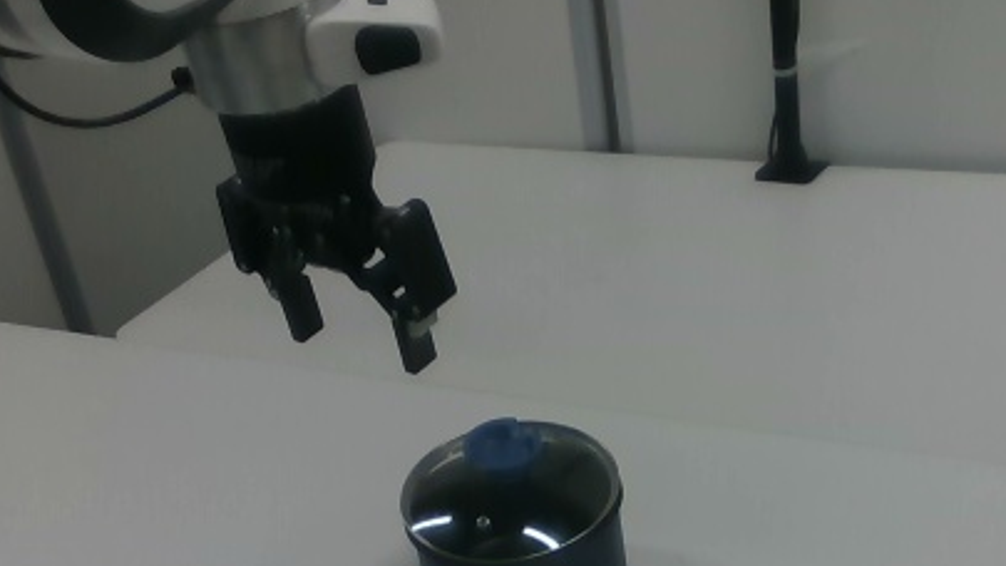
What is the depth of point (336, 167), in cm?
79.4
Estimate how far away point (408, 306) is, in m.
0.84
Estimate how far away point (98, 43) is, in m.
0.66
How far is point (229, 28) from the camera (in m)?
0.73
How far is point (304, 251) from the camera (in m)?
0.86
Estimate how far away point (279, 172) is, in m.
0.79
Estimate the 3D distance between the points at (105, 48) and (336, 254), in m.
0.19
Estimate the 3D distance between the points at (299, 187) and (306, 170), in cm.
1.0
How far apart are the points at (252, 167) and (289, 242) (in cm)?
6.1
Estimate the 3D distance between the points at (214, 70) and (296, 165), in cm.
6.3
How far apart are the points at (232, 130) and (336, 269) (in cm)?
10.0
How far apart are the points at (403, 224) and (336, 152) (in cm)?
5.1
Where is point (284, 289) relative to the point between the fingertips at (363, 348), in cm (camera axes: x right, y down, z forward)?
-4.7, -3.5, -0.1
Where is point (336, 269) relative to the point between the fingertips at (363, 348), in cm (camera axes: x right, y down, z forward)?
-0.9, -4.0, -4.9
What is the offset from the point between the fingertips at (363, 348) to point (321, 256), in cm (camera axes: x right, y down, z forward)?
-1.7, -4.7, -4.9
